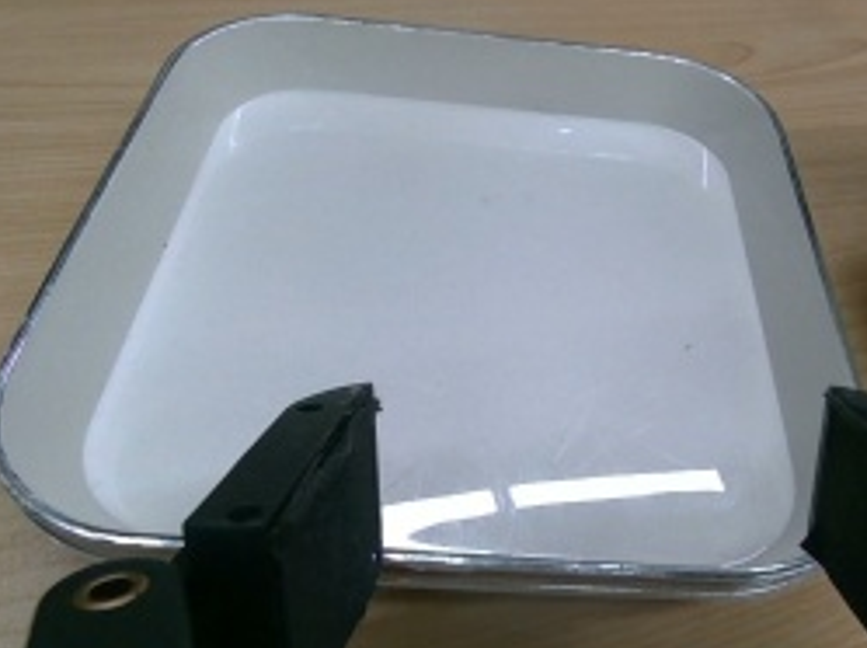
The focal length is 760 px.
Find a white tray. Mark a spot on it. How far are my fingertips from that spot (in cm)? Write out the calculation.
Where the fingertips would meet: pixel (591, 448), depth ≈ 11.4 cm
White tray: pixel (478, 221), depth ≈ 18.6 cm
Ahead = object depth − fingertip depth = 18.6 − 11.4 = 7.2 cm
Right of the fingertips ≈ -2.1 cm
Down from the fingertips ≈ -5.1 cm
Total distance = √(ahead² + right² + down²) = √(7.2² + (-2.1)² + (-5.1)²) = 9.1 cm
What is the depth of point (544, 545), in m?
0.139
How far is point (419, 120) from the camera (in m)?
0.206
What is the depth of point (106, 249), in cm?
15.0
